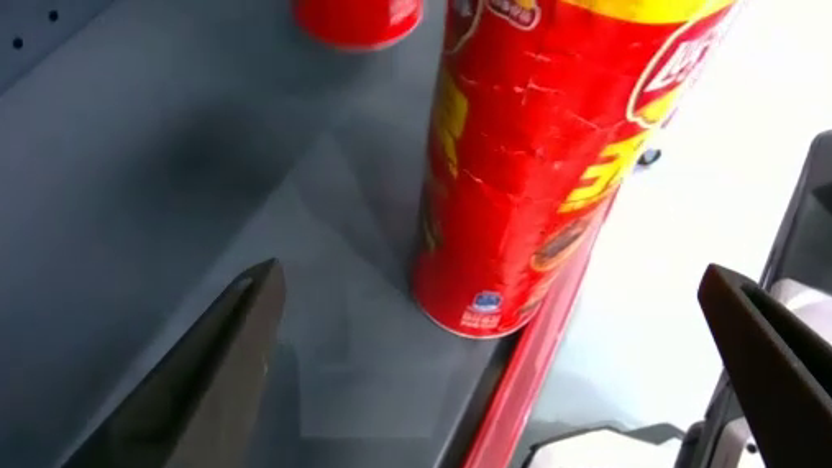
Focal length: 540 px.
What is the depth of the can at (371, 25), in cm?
32.3
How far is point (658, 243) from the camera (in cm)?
144.5
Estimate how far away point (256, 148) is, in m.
0.291
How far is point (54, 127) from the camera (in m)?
0.284
